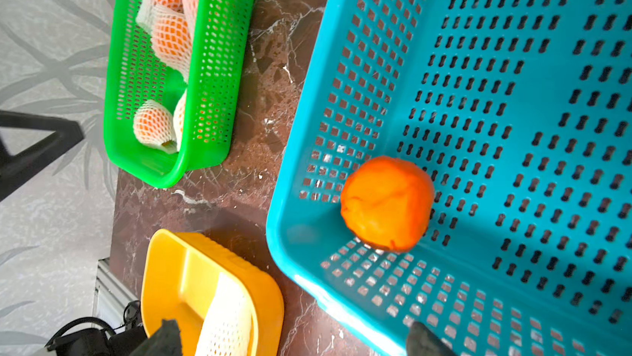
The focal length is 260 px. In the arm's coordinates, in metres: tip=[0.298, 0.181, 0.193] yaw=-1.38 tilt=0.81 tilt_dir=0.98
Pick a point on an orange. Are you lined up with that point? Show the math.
Orange: pixel (386, 199)
Going straight down, the gripper lands at: (395, 265)
Gap right in the picture ≈ 0.002 m
Gap up in the picture ≈ 0.048 m
Picture right, in the arm's axes = (cos(yaw), sin(yaw)) = (cos(-1.38), sin(-1.38)) = (0.190, -0.982)
Picture up, in the arm's axes = (-sin(yaw), cos(yaw)) = (0.982, 0.190)
Move = gap right × picture right + gap up × picture up = 0.002 × (0.190, -0.982) + 0.048 × (0.982, 0.190) = (0.048, 0.007) m
Target = tip + move = (0.298, 0.181) + (0.048, 0.007) = (0.346, 0.188) m
Distance to move = √(0.048² + 0.007²) = 0.049 m
Lined up (within 0.02 m)? 0.049 ≥ 0.02, so no
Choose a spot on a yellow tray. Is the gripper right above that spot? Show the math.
Yellow tray: pixel (186, 262)
Going straight down, the gripper lands at: (395, 265)
Gap right in the picture ≈ -0.348 m
Gap up in the picture ≈ -0.047 m
Picture right, in the arm's axes = (cos(yaw), sin(yaw)) = (cos(-1.38), sin(-1.38)) = (0.190, -0.982)
Picture up, in the arm's axes = (-sin(yaw), cos(yaw)) = (0.982, 0.190)
Move = gap right × picture right + gap up × picture up = -0.348 × (0.190, -0.982) + (-0.047) × (0.982, 0.190) = (-0.112, 0.333) m
Target = tip + move = (0.298, 0.181) + (-0.112, 0.333) = (0.186, 0.514) m
Distance to move = √((-0.112)² + 0.333²) = 0.351 m
Lined up (within 0.02 m)? 0.351 ≥ 0.02, so no
